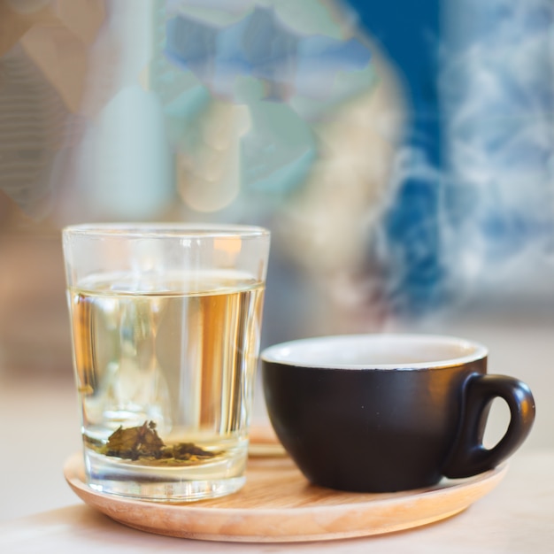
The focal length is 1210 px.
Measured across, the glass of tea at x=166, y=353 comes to 3.0 inches.
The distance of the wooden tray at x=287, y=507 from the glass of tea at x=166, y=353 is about 3.2 inches.
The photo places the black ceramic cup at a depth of 19.1 inches.
